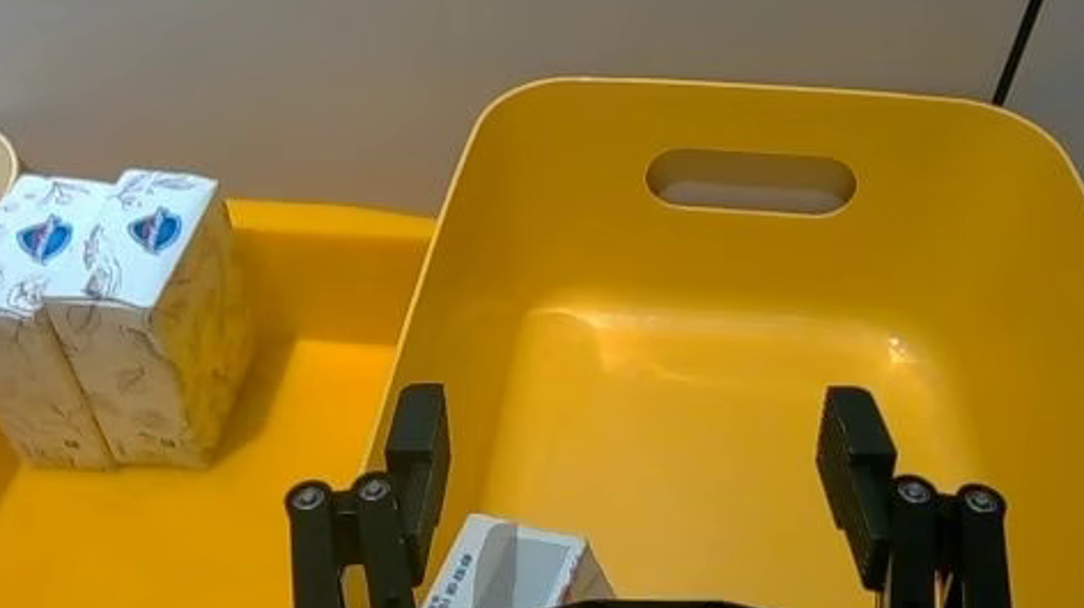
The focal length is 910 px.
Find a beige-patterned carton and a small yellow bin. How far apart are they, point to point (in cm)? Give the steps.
Beige-patterned carton: pixel (150, 308), depth ≈ 27.6 cm
Small yellow bin: pixel (635, 347), depth ≈ 39.0 cm
Difference across the image ≈ 15.8 cm
Depth difference = 39.0 − 27.6 = 11.4 cm
Total distance = √(difference across the image² + depth difference²) = √(15.8² + 11.4²) = 19.5 cm
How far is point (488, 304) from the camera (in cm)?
34.7
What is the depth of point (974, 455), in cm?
34.4
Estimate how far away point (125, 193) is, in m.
0.307
